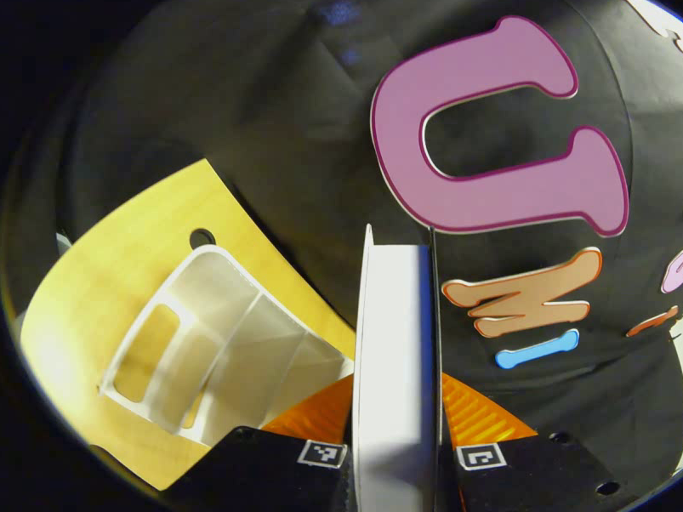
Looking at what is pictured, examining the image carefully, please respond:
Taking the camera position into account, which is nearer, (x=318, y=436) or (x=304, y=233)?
(x=318, y=436)

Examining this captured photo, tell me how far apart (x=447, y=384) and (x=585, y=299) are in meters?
0.59

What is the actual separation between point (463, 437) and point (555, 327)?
71.8 centimetres

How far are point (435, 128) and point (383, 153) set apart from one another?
79mm

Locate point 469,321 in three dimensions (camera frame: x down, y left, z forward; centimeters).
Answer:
(17.9, -29.6, 57.0)

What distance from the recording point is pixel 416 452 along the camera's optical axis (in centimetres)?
7.5

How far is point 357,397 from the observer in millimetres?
95

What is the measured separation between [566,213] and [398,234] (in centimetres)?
26.7

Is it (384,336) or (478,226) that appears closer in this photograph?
(384,336)

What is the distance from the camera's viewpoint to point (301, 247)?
55.2 centimetres

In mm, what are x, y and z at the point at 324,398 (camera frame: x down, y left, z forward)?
(72, 11, 108)

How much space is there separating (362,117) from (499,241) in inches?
11.78

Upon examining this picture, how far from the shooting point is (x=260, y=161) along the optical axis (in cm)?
42.9

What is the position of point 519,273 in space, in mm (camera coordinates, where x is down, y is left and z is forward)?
(35, -307, 400)

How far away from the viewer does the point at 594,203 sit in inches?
7.24

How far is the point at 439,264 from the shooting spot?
1.460 ft

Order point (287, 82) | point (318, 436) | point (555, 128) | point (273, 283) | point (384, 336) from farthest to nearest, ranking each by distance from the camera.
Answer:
point (273, 283), point (287, 82), point (555, 128), point (384, 336), point (318, 436)

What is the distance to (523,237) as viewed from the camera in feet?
1.17

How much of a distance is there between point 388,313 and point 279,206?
0.42 meters

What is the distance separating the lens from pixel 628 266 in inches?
13.35

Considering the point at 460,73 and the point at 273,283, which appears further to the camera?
the point at 273,283

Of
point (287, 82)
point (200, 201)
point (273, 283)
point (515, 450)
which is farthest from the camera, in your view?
point (273, 283)

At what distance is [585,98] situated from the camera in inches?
7.16
